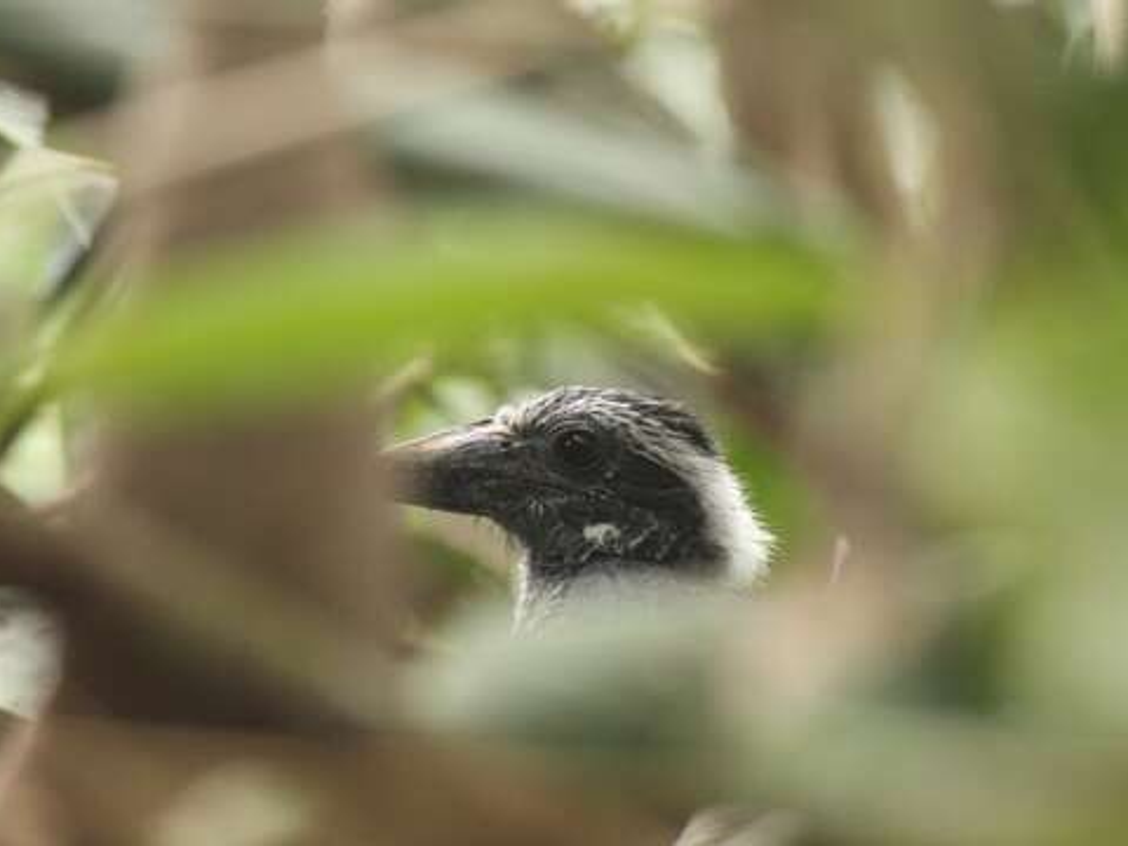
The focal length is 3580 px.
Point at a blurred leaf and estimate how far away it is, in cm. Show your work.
Pixel: (424, 304)
Edge pixels: (64, 353), (826, 262)
Size in pixels = sqrt((826 - 64)^2 + (353 - 262)^2) = 767 px
Actual size: about 10.0 cm
Distance = focal length * actual size / size in pixels = 3580 * 10.0 / 767 = 46.7 cm
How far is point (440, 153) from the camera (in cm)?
54.3
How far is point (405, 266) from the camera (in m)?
0.47
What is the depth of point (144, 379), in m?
0.46
